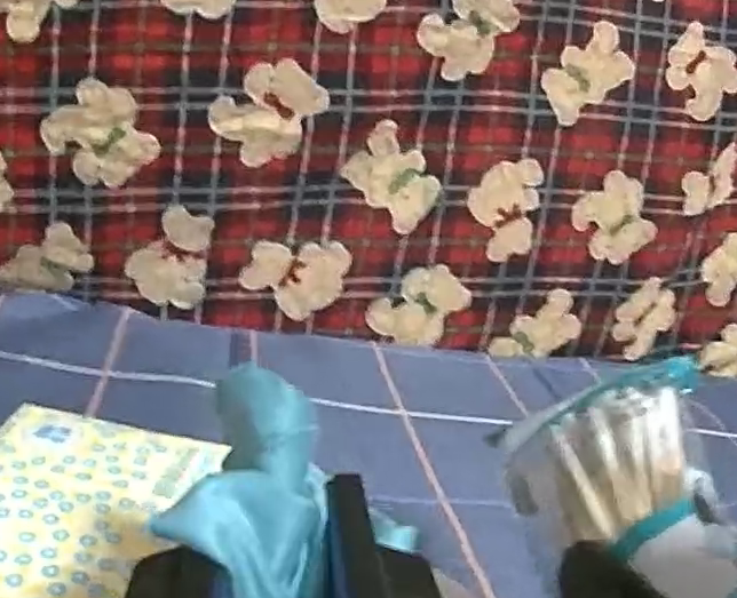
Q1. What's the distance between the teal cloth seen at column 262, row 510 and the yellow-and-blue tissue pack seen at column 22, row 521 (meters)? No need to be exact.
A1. 0.11 meters

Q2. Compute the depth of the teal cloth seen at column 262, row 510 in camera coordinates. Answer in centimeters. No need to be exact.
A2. 10 centimeters

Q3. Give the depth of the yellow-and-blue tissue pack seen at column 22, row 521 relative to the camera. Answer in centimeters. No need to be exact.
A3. 17 centimeters

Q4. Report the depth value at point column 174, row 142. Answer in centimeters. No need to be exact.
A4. 43 centimeters

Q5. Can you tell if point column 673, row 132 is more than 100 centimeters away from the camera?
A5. no

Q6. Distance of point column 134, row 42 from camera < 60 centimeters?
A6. yes

